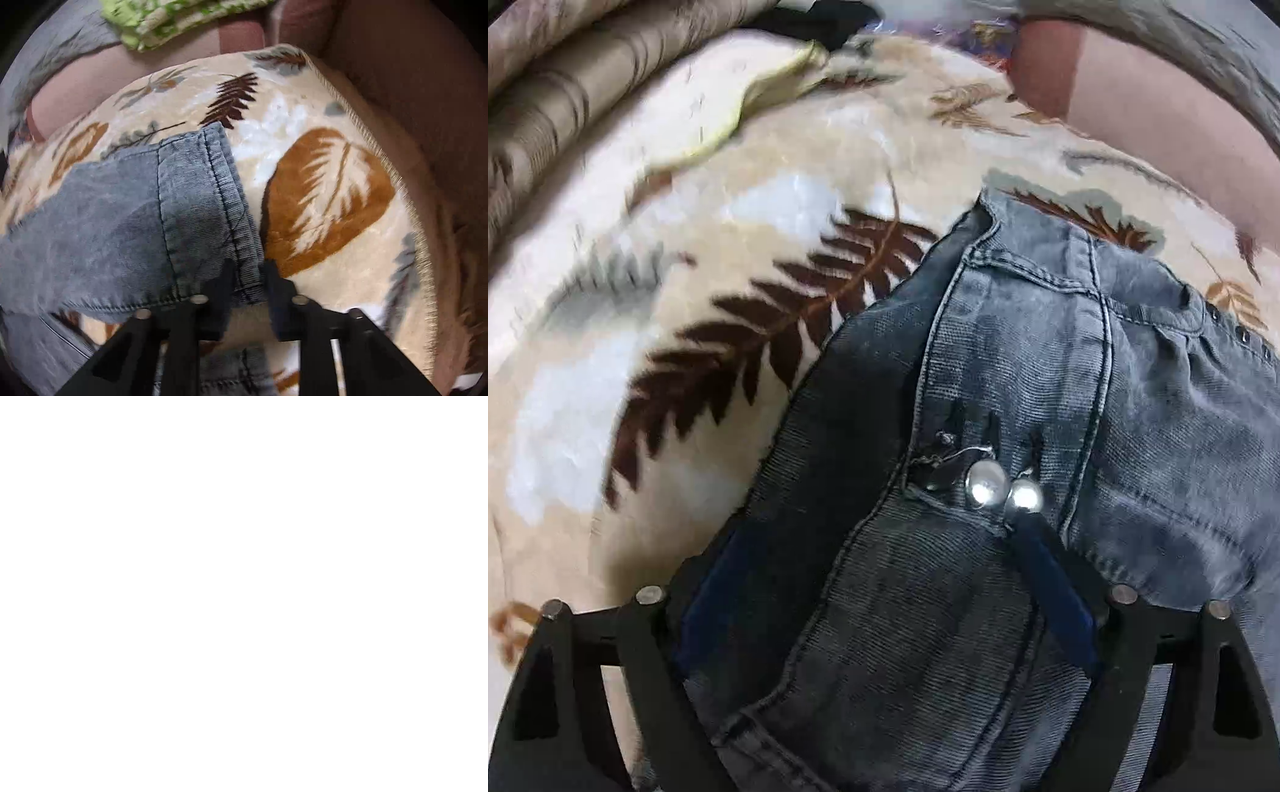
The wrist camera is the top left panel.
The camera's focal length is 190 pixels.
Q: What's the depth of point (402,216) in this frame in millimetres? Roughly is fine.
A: 142
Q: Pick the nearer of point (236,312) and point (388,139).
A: point (236,312)
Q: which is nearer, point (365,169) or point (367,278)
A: point (367,278)
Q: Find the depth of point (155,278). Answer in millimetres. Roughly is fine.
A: 118
